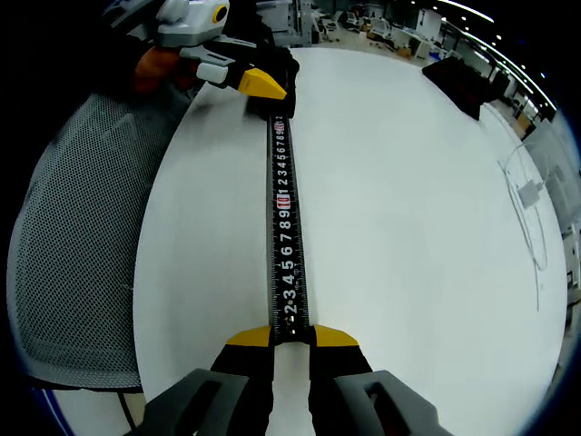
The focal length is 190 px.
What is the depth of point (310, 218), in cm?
15.4
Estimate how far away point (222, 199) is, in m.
0.166
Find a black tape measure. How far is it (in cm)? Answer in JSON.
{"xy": [289, 304], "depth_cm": 11.1}
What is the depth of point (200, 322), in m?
0.129
